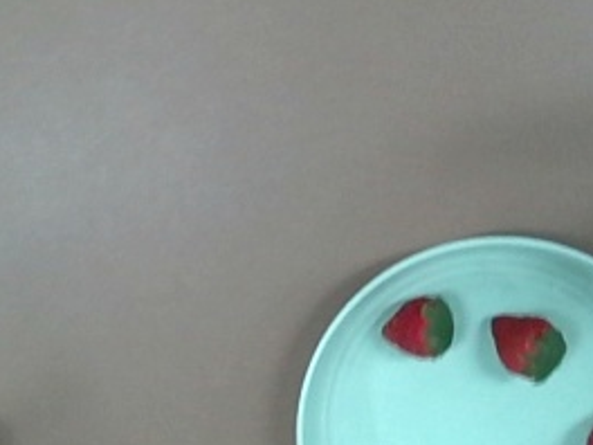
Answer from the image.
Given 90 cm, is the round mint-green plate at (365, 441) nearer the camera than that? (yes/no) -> yes
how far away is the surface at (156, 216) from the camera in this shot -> approx. 45.8 cm
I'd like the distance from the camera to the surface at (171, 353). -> approx. 46.4 cm
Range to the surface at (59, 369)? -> approx. 46.8 cm
